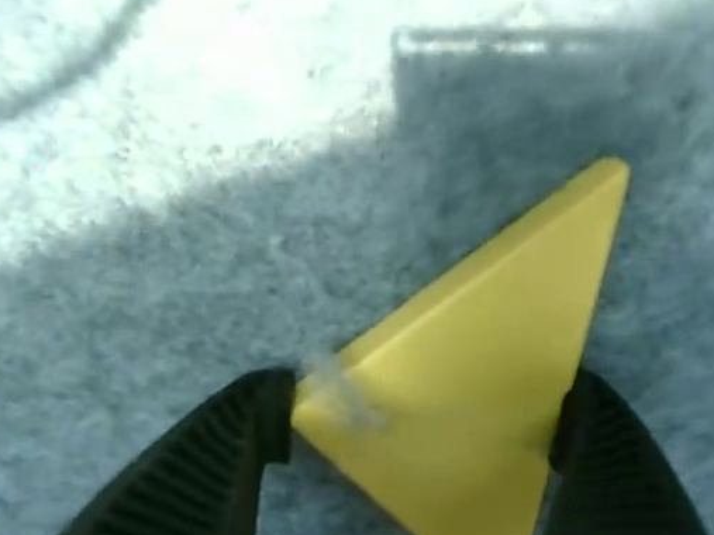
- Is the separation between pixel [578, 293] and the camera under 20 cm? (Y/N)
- Y
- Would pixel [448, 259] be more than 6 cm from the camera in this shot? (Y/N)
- Y
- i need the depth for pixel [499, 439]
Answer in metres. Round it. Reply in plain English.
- Pixel [499, 439] appears at a camera distance of 0.11 m.
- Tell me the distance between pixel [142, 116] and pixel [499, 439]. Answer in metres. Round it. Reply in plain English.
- Straight-line distance, pixel [142, 116] to pixel [499, 439]: 0.08 m.
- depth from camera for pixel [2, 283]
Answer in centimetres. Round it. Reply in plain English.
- Pixel [2, 283] lies at roughly 11 cm from the camera.
